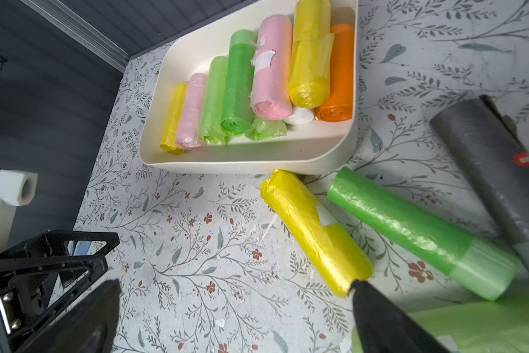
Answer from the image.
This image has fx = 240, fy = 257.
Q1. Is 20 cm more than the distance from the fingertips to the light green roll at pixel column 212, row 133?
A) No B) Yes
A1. A

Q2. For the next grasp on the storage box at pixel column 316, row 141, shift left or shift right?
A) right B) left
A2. A

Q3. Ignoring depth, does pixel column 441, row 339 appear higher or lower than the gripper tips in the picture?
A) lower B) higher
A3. A

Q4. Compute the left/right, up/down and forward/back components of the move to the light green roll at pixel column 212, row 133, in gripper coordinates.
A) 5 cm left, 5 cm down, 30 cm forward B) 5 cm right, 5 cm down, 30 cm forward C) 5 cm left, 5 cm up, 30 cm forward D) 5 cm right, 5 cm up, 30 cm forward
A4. A

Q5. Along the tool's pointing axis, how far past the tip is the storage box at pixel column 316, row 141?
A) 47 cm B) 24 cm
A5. B

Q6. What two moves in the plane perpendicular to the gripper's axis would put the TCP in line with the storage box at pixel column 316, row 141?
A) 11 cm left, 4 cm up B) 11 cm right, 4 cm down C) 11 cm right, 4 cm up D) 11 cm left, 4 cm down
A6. B

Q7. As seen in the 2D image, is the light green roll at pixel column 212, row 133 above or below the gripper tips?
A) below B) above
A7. B

